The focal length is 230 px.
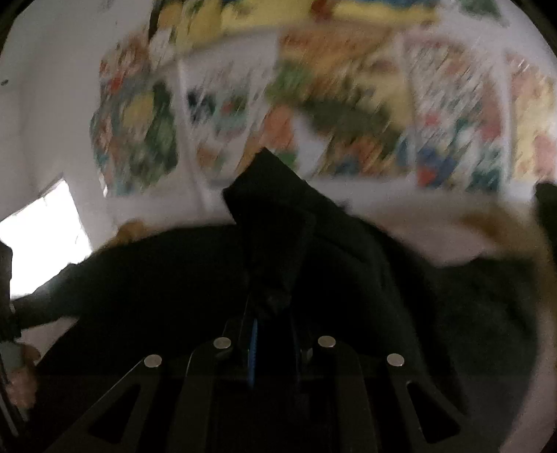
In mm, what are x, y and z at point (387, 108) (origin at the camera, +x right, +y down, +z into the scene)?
(226, -247, 387)

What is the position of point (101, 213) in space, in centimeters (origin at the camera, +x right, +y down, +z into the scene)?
(-83.3, -7.2, 82.9)

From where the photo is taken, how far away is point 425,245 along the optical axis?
349 mm

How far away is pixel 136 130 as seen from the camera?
57.1cm

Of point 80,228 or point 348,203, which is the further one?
point 80,228

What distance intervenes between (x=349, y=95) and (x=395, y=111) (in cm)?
10.3

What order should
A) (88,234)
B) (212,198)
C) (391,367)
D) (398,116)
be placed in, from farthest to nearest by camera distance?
(88,234)
(212,198)
(398,116)
(391,367)

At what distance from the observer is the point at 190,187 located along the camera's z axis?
609 mm

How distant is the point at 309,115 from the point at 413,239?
0.33 metres

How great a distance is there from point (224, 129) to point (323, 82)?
0.841ft

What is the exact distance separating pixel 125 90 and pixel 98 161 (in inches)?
13.74

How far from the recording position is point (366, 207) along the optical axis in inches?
19.66

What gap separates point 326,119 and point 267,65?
0.18 m

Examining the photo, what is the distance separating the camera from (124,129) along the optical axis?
0.58m

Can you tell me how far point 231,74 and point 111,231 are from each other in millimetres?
882

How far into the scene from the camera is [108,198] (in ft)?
2.49

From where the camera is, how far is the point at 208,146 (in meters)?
0.53

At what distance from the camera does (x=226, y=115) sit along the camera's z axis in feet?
1.60

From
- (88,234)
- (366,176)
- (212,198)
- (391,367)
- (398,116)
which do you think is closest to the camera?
(391,367)

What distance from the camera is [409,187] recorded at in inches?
17.55

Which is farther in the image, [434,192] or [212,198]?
[212,198]

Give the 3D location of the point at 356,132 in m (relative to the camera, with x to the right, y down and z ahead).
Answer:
(0.166, -0.200, 0.431)

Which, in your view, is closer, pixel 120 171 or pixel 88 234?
pixel 120 171
